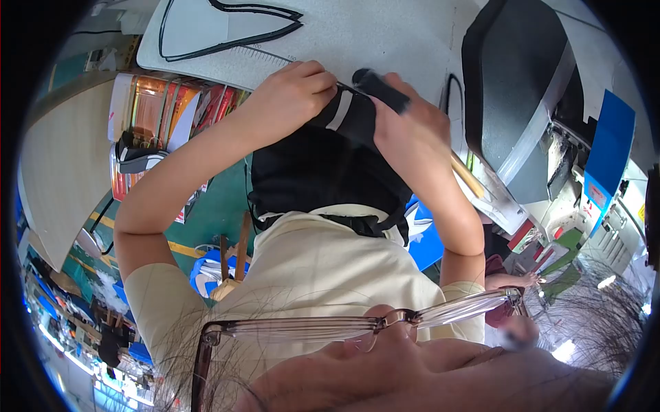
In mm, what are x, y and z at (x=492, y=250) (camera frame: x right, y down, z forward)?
(1062, 226, 1162)

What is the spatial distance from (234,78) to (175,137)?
373 mm

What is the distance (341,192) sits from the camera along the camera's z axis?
0.349m

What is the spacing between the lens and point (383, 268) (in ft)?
0.751

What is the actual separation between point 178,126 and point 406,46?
55.5 cm

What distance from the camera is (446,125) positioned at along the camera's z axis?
18.4cm

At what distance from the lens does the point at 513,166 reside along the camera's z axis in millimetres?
159

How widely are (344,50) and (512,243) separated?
94.8 cm

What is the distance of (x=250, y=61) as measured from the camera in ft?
0.646

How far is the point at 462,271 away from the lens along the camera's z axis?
27.7 centimetres

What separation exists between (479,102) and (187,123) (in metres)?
0.598

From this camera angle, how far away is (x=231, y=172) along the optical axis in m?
1.008

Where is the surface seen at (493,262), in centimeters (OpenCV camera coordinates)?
(98.5, 28.5, 106.2)

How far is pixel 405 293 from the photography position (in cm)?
22.3

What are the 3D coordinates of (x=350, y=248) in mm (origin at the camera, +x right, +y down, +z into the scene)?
(13, 36, 241)

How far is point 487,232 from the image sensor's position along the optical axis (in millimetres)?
1082
